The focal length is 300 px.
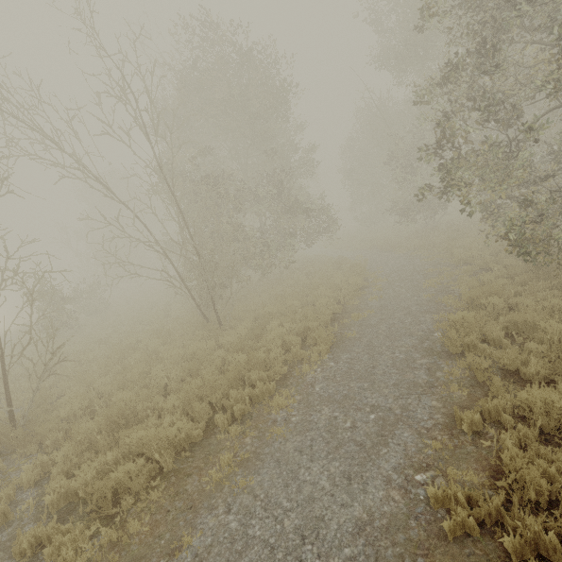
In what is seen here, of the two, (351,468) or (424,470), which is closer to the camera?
(424,470)

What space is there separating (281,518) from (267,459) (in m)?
1.11

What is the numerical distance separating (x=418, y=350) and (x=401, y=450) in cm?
321

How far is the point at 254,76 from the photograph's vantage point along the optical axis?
58.7ft

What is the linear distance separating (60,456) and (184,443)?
2411 mm

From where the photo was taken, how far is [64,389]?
9912 millimetres

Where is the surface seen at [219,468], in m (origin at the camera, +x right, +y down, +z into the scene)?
(-1.05, 3.22, 5.12)

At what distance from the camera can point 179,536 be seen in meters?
4.10

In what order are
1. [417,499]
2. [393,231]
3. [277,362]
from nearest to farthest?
1. [417,499]
2. [277,362]
3. [393,231]

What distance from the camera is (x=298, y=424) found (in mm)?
5748

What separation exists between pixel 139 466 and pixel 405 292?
1019 centimetres

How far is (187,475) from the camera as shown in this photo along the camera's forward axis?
5.18 meters

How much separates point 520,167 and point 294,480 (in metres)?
8.15

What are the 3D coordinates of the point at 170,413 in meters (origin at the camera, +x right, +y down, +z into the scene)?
(-2.48, 2.98, 6.78)

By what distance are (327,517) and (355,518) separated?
37 cm

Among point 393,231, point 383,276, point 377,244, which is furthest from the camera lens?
point 393,231

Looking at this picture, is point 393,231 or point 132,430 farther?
point 393,231

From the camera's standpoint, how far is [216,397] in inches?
286

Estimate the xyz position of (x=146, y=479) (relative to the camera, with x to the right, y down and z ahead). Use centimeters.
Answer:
(-233, 346, 523)

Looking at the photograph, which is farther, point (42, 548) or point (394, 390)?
point (394, 390)

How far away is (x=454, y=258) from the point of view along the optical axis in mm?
13698

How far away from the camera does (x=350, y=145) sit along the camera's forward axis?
29205 millimetres

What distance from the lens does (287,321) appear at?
10442mm
